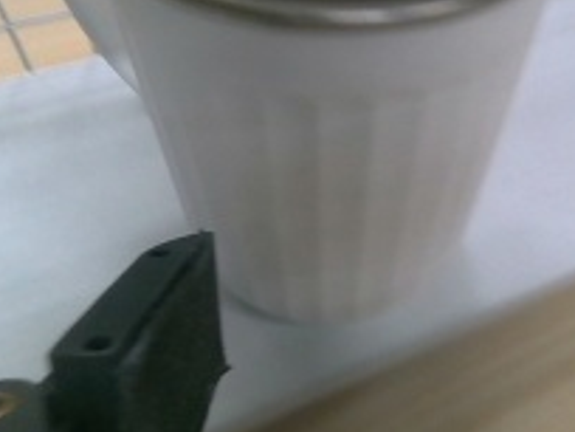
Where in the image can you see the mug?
(322, 94)

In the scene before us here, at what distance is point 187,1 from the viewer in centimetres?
7.6

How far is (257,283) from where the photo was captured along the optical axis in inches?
6.25

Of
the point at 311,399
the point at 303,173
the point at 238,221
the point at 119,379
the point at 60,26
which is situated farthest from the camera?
the point at 60,26

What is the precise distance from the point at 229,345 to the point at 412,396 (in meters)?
0.053

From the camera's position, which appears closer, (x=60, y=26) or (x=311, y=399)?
(x=311, y=399)

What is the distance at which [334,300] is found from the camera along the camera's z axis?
0.159 meters

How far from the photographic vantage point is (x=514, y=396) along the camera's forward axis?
0.168 metres

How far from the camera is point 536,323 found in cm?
18.1

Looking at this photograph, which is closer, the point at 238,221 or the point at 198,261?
the point at 198,261

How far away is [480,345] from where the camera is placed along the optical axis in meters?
0.178

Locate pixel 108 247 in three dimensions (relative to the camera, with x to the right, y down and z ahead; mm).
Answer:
(-53, 9, 189)

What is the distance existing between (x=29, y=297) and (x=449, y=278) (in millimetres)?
120

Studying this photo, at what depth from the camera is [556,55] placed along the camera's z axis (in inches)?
9.28

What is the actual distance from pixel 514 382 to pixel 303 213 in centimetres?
9.1

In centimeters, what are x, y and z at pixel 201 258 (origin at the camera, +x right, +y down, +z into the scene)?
(-1.3, 0.6, 9.5)

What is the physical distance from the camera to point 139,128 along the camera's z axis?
0.218 meters

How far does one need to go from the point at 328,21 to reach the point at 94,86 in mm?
165
